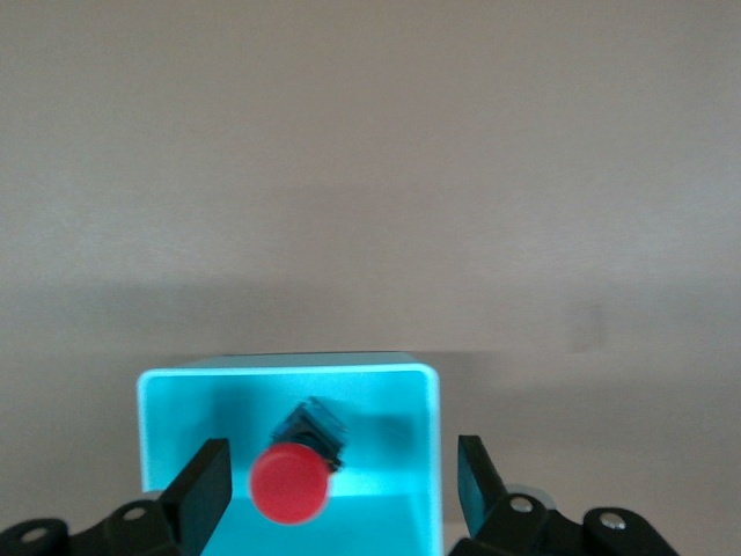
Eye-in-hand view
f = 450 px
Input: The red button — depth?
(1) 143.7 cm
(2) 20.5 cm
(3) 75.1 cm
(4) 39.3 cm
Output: (2) 20.5 cm
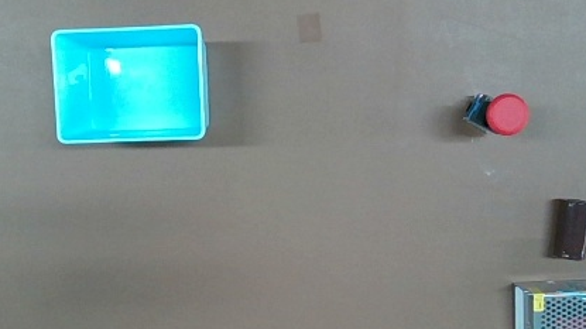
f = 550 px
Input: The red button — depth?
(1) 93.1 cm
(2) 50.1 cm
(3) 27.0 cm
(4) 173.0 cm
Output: (2) 50.1 cm
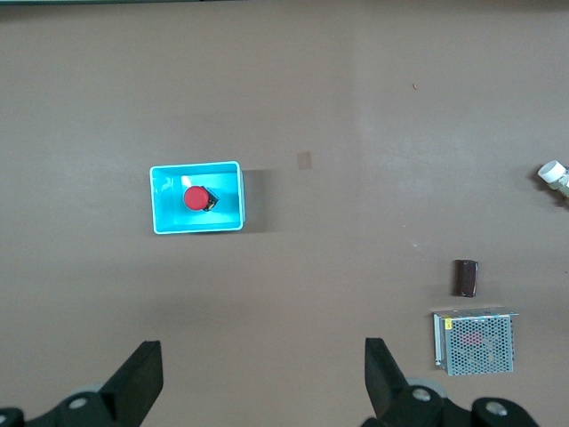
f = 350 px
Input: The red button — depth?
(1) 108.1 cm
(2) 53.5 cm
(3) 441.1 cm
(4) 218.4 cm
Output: (2) 53.5 cm
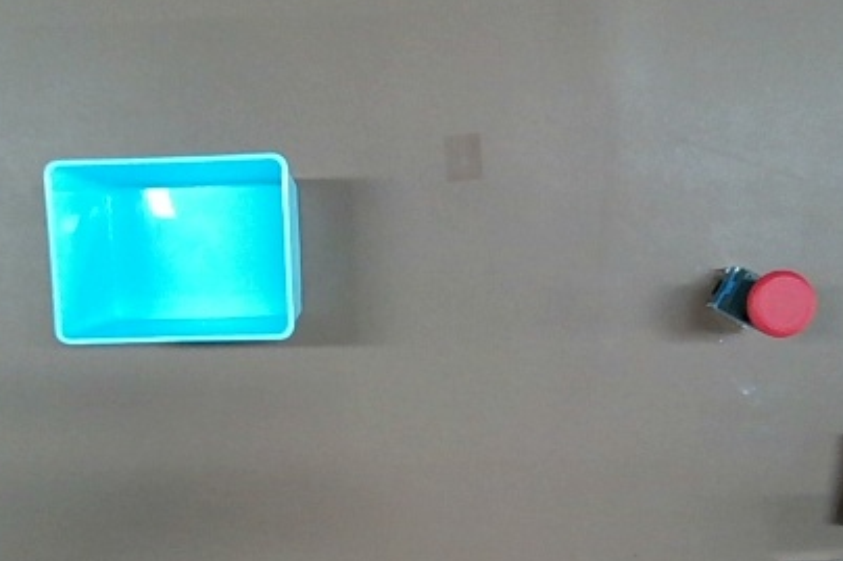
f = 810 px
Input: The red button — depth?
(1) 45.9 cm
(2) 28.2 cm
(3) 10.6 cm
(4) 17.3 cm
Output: (1) 45.9 cm
